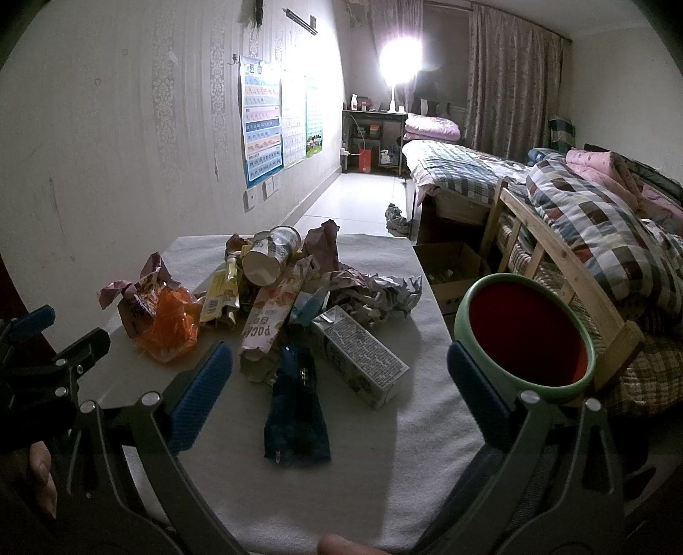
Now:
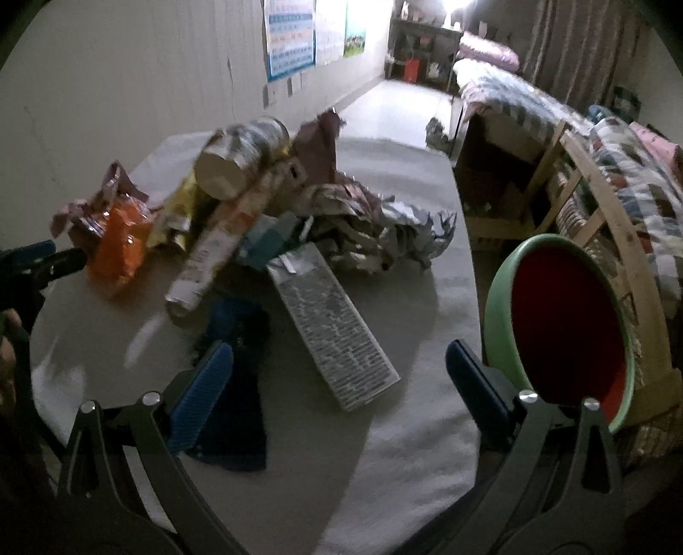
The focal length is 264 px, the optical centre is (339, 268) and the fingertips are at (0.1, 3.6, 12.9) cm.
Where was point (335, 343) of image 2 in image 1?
[366, 355]
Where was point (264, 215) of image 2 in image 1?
[302, 292]
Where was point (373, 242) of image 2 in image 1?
[373, 300]
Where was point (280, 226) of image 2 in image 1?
[317, 296]
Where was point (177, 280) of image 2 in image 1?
[247, 337]
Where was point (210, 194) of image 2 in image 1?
[253, 282]
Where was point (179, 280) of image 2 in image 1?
[249, 337]
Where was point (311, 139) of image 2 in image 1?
[318, 241]
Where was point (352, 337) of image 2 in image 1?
[375, 351]
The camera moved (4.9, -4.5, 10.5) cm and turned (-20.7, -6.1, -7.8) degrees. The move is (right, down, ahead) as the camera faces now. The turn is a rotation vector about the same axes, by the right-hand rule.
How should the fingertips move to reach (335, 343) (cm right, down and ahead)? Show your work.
Same point in image 1: (366, 355)
Lens distortion: small
Corrected for the turn = (366, 355) rotated by (20.7, 6.1, 7.8) degrees = (388, 262)
Parallax in y = 262 - 343 = -81 px
Pixels from centre = 262 - 268 = -6 px
Depth = (focal length * move down - pixels from centre * move ahead) / parallax = (264 * (-4.5) - (-6) * 10.5) / (-81) = (-1188 - (-63)) / (-81) = -1125 / (-81) = 13.9 cm
Right of the camera = (x - centre x) * depth / focal length = (335 - 339) * 13.9 / 264 = -0.2 cm
Down from the camera = (y - centre y) * depth / focal length = (343 - 268) * 13.9 / 264 = 3.9 cm
From the fingertips = (right, down, depth) - fingertips = (-0.2, 3.9, 13.9) - (0.1, 3.6, 12.9) = (-0.3, 0.3, 1.0) cm
If I closed now, would that point be between the fingertips? maybe
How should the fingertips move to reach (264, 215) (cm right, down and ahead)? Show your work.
Same point in image 1: (302, 292)
Lens distortion: small
Corrected for the turn = (302, 292) rotated by (20.7, 6.1, 7.8) degrees = (333, 192)
Parallax in x = 333 - 264 = 69 px
Pixels from centre = 333 - 339 = -6 px
Depth = (focal length * move right - pixels from centre * move ahead) / parallax = (264 * 4.9 - (-6) * 10.5) / 69 = (1293.6 - (-63)) / 69 = 1356.6 / 69 = 19.7 cm
Right of the camera ~ -5.8 cm
Down from the camera ~ -4.1 cm
From the fingertips = (right, down, depth) - fingertips = (-5.8, -4.1, 19.7) - (0.1, 3.6, 12.9) = (-5.9, -7.7, 6.8) cm
If I closed now, would that point be between the fingertips? no
